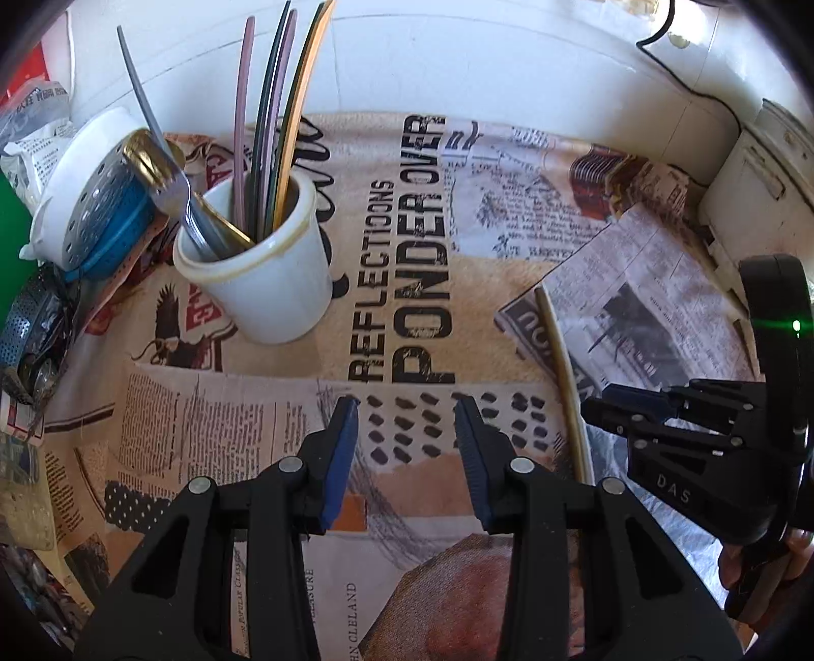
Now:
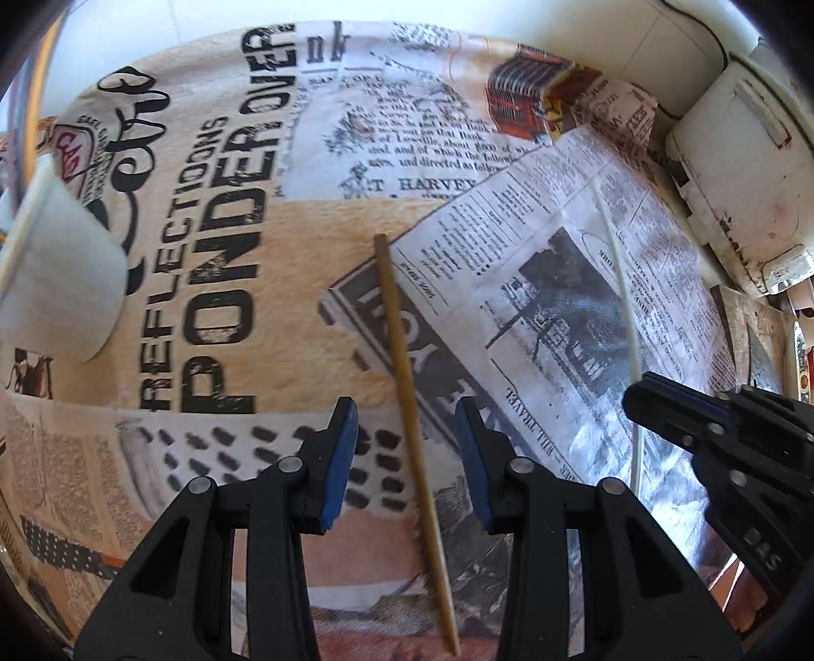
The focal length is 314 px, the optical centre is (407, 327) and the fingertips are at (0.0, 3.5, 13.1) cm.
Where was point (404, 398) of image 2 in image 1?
[546, 378]
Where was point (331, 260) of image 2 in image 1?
[497, 295]
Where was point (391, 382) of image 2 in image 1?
[538, 368]
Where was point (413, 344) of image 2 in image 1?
[548, 347]
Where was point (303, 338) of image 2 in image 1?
[485, 339]
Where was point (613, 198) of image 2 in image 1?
[658, 260]
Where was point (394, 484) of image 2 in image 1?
[541, 431]
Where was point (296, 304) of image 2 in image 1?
[479, 319]
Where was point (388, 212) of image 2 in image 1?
[526, 269]
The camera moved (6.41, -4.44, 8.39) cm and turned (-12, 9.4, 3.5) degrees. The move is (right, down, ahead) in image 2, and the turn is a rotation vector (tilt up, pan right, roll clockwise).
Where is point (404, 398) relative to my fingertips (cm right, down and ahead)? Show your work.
In image 1: (546, 378)
Lens distortion: small
Without the rotation = (546, 378) rotated by (12, -9.4, -3.5) degrees = (488, 304)
Parallax in y = 304 − 398 = -94 px
Pixels from centre = 304 − 327 = -23 px
Depth = (focal length × move down − pixels from centre × move ahead) / parallax = (314 × (-4.44) − (-23) × 8.39) / (-94) = (-1394.16 − (-192.97)) / (-94) = -1201.19 / (-94) = 12.8 cm
Right of the camera = (x − centre x) × depth / focal length = (404 − 407) × 12.8 / 314 = -0.1 cm
Down from the camera = (y − centre y) × depth / focal length = (398 − 327) × 12.8 / 314 = 2.9 cm
Offset = (right, down, depth) − fingertips = (-0.1, 2.9, 12.8) − (0.0, 3.5, 13.1) = (-0.1, -0.6, -0.3) cm
Between the fingers? yes
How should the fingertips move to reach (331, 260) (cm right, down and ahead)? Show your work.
In image 1: (497, 295)
Lens distortion: small
Without the rotation = (497, 295) rotated by (12, -9.4, -3.5) degrees = (442, 224)
Parallax in x = 442 − 331 = 111 px
Pixels from centre = 442 − 407 = 35 px
Depth = (focal length × move right − pixels from centre × move ahead) / parallax = (314 × 6.41 − 35 × 8.39) / 111 = (2012.74 − 293.65) / 111 = 1719.09 / 111 = 15.5 cm
Right of the camera ≈ -3.9 cm
Down from the camera ≈ -3.5 cm
Offset = (right, down, depth) − fingertips = (-3.9, -3.5, 15.5) − (0.0, 3.5, 13.1) = (-3.9, -7.0, 2.4) cm
Between the fingers? no
